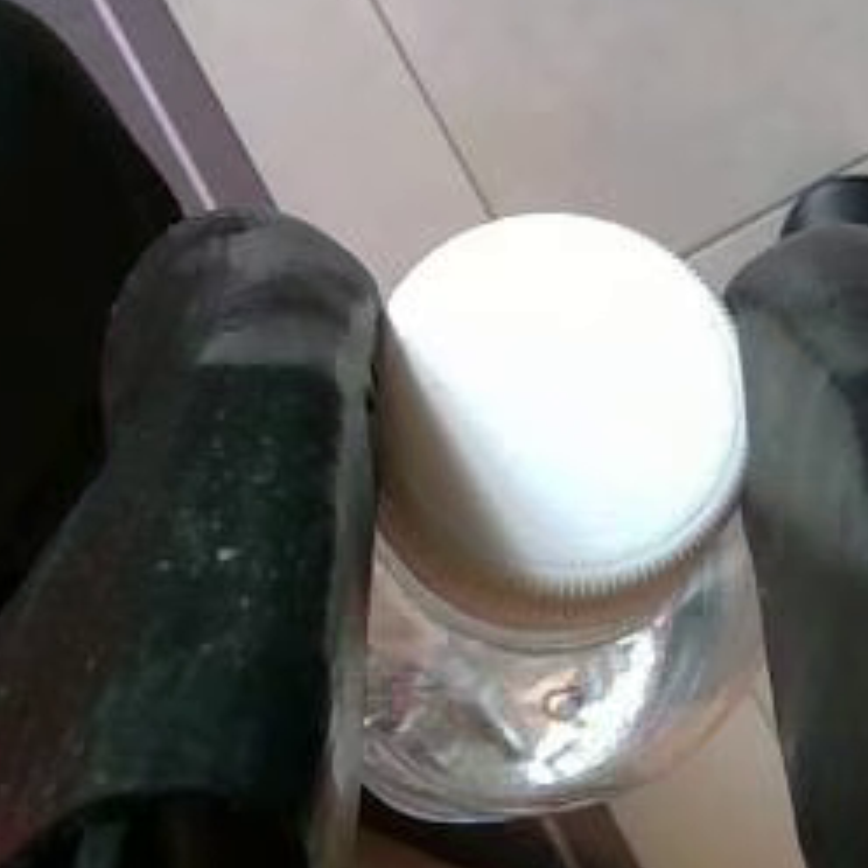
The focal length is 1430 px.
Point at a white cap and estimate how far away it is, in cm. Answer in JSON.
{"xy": [561, 425], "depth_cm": 9.2}
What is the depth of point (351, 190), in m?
0.668
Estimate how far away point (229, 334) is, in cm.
7.7
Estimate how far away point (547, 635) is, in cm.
9.6
